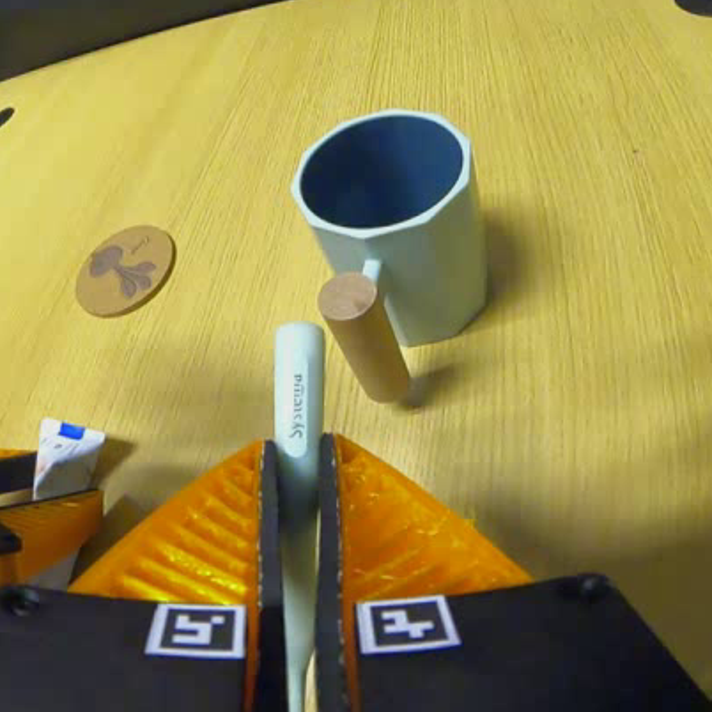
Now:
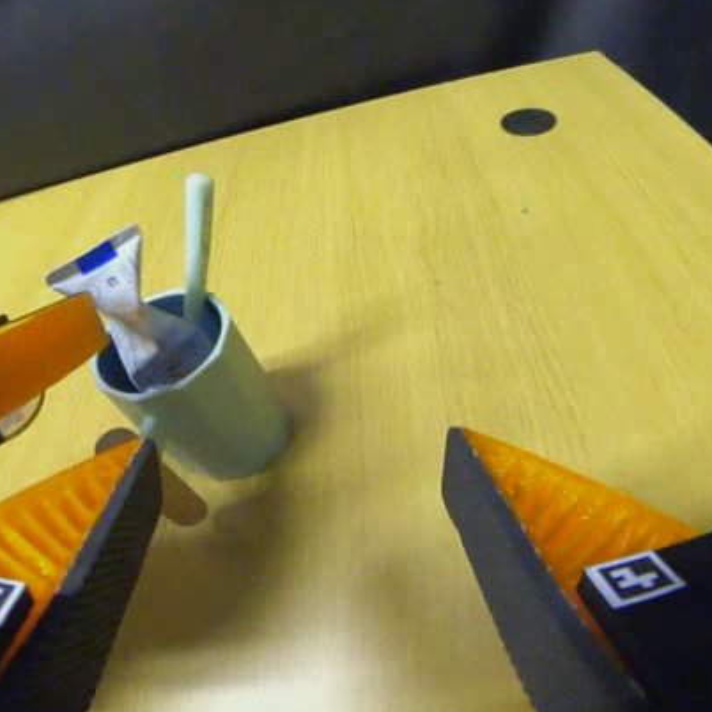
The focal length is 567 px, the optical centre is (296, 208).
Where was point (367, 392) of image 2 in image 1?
[571, 254]
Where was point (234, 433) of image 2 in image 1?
[446, 287]
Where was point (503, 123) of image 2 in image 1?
[676, 0]
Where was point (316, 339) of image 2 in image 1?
[504, 195]
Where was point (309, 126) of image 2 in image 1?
out of view
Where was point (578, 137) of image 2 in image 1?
out of view
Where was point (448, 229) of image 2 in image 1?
[635, 96]
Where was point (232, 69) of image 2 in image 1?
out of view
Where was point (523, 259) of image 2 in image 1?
out of view
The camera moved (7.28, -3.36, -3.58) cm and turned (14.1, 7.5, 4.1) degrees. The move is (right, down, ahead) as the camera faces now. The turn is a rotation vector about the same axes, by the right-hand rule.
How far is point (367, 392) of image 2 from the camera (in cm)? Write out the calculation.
Same point in image 1: (571, 254)
Lens distortion: too large to triangulate
Depth ~ 31.4 cm
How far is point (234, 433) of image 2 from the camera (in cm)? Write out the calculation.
Same point in image 1: (446, 287)
Lens distortion: too large to triangulate
Depth ~ 27.0 cm
